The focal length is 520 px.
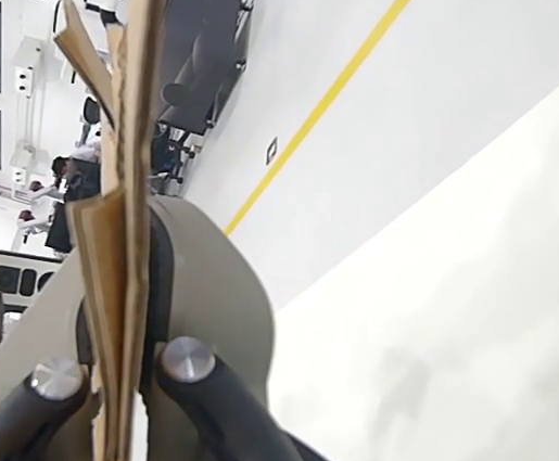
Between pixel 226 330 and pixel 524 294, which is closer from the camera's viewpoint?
pixel 226 330

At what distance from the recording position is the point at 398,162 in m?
1.638

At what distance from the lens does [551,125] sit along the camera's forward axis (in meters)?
0.316

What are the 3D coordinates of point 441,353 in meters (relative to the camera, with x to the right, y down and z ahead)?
(0.096, 0.075, 0.349)

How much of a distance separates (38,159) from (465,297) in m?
5.386

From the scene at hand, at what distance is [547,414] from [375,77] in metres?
1.767

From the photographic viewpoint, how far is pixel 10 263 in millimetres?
286

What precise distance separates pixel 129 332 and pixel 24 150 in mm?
5654

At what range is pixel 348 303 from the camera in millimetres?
457

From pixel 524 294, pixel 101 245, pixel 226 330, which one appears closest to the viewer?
pixel 101 245

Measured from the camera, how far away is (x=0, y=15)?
4.990 meters

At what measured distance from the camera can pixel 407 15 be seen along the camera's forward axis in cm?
183.8

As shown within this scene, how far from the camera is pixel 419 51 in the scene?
67.11 inches

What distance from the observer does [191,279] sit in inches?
4.03

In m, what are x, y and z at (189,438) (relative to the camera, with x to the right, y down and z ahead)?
(-0.014, 0.033, 0.081)

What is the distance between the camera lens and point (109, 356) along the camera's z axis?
0.083 metres

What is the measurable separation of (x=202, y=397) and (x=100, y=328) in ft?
0.066

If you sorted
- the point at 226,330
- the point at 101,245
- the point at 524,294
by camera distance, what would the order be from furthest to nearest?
the point at 524,294
the point at 226,330
the point at 101,245

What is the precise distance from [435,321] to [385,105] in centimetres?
153.2

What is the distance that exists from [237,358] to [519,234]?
262 mm

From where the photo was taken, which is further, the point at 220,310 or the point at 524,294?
the point at 524,294

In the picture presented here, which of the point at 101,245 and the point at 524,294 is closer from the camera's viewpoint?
the point at 101,245

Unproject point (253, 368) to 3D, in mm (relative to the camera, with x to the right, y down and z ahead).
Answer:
(-5, 25, 96)
